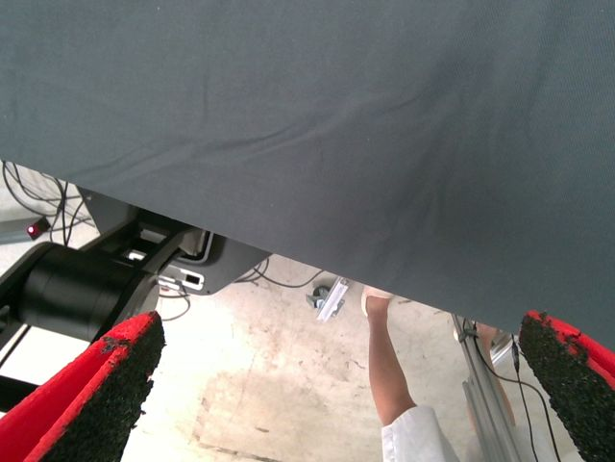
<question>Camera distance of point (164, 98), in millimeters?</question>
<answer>About 228 millimeters.</answer>
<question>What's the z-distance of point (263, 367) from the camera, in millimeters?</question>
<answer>About 1793 millimeters.</answer>
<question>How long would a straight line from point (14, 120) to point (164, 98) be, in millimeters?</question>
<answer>About 107 millimeters.</answer>
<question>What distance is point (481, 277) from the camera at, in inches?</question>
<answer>About 11 inches.</answer>
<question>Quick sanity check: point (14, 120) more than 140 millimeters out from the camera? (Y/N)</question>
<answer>Y.</answer>
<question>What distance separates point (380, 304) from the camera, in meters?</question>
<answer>About 1.30 meters.</answer>
